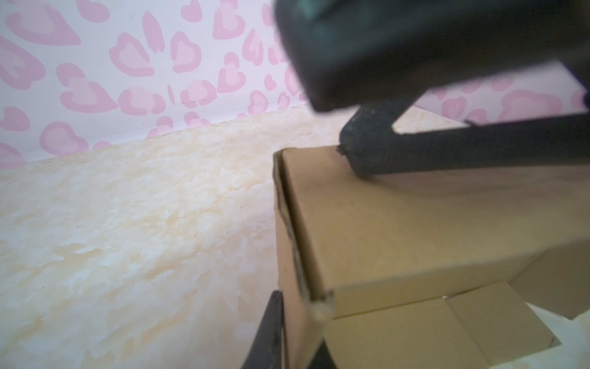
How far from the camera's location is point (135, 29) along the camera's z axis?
34.7 centimetres

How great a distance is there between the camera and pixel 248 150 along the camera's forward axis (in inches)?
14.67

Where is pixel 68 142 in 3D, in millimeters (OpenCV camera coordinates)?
(-393, -71, 369)

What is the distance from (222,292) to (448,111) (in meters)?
0.67

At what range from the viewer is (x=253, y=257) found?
0.698ft

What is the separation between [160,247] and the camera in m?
0.22

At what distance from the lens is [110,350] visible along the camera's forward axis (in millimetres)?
152

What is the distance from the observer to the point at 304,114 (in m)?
0.51

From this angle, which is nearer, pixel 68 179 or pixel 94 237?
pixel 94 237

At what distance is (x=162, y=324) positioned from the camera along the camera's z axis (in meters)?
0.17

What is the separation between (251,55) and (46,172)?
0.41 meters

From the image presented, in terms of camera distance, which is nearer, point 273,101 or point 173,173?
point 173,173

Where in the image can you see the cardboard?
(399,230)

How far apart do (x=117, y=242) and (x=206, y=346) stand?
15.0 cm

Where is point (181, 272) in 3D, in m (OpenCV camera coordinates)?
(-0.102, 0.079, 0.199)

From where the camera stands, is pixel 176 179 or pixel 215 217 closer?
pixel 215 217

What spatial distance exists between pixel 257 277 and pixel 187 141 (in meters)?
0.30

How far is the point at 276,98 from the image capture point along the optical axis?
0.55m
